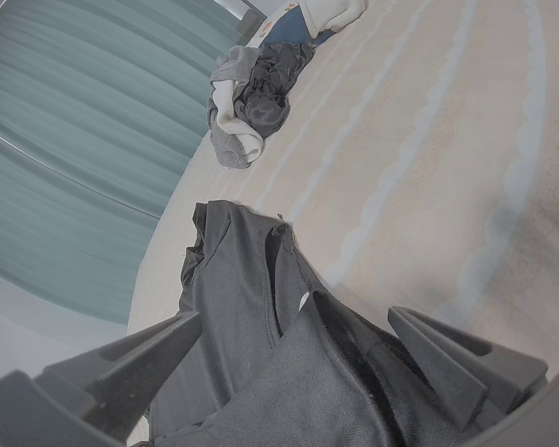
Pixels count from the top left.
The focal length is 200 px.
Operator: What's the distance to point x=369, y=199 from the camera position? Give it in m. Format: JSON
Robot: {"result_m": 0.14}
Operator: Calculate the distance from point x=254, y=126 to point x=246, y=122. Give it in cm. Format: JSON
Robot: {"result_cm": 2}
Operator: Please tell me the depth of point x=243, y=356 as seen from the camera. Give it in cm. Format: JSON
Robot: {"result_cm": 17}
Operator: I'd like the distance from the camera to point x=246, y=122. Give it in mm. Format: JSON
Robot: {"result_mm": 327}
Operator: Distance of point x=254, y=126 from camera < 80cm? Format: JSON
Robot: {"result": true}
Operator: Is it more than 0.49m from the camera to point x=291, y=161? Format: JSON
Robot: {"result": false}
